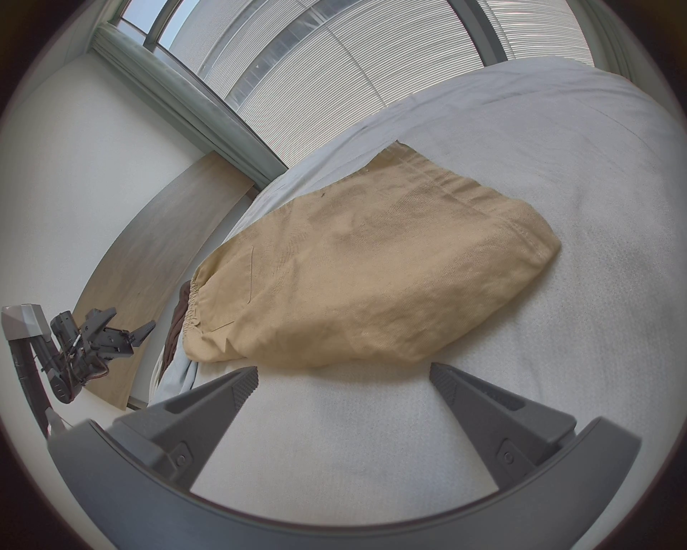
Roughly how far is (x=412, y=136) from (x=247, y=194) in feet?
4.107

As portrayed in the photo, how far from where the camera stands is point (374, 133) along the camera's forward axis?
15.77 inches

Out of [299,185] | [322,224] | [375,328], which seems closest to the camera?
[375,328]

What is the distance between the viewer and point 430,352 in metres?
0.081

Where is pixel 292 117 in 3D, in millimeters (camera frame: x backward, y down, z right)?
(-863, -924, -294)

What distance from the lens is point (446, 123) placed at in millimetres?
216

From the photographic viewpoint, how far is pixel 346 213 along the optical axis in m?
0.197

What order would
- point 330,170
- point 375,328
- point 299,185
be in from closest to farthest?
point 375,328 < point 330,170 < point 299,185

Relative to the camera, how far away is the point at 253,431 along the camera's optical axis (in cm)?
12.6

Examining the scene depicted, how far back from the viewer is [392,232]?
137mm

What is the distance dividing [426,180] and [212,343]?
1.054 feet

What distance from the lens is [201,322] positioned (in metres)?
0.260

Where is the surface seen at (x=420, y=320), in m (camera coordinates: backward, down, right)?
(-0.082, 0.021, 0.037)

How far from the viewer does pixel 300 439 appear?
10.1 centimetres

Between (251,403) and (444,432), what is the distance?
6.70 inches

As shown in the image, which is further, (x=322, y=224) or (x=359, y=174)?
(x=359, y=174)

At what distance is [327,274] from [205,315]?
0.249 metres

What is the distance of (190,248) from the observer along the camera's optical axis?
789 mm

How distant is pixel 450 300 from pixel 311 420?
4.58 inches

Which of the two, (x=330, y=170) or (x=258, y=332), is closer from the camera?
(x=258, y=332)

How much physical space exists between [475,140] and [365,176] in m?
0.146

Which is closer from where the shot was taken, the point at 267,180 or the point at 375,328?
the point at 375,328

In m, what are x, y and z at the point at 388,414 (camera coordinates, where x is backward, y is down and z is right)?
(-0.083, 0.074, 0.024)
